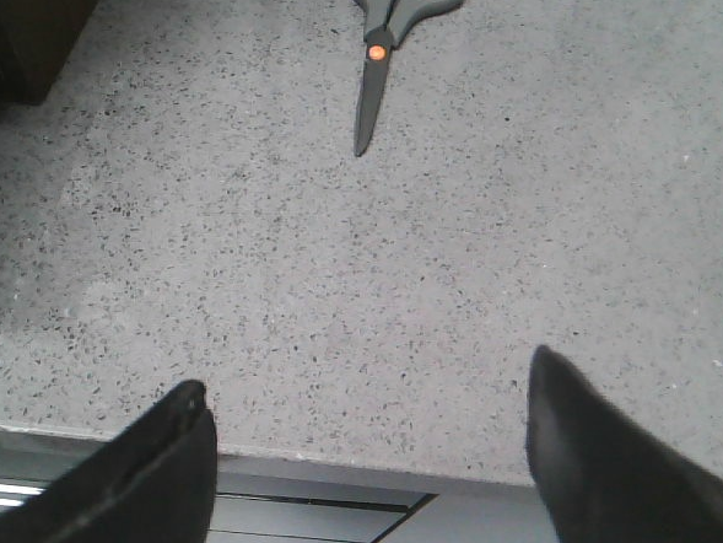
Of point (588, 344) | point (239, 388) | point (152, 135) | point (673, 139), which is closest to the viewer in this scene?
point (239, 388)

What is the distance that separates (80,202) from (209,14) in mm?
158

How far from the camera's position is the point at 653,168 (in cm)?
36.7

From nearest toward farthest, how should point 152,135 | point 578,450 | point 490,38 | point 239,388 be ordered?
point 578,450 < point 239,388 < point 152,135 < point 490,38

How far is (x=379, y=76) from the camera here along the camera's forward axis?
0.370m

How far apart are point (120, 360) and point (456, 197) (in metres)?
0.191

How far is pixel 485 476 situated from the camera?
264 millimetres

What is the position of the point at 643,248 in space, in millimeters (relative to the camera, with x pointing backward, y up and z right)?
(-336, 13, 156)

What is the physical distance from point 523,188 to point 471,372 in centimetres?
12.0

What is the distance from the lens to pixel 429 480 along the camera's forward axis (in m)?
0.267

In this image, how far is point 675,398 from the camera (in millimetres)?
294

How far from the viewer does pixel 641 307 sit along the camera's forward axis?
0.317m

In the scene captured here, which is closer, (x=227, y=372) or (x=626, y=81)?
(x=227, y=372)

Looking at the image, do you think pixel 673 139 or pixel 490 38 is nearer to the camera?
pixel 673 139

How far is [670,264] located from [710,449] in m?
0.099

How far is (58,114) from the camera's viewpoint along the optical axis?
0.328 m

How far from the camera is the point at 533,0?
43.5 centimetres

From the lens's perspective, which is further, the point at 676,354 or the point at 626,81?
the point at 626,81

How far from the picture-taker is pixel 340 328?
0.948 ft

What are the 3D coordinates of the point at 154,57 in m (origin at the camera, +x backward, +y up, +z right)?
(-0.358, 0.127, -0.123)

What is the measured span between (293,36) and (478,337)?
22.6cm

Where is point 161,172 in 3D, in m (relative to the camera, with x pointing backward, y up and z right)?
(-0.319, 0.052, -0.106)
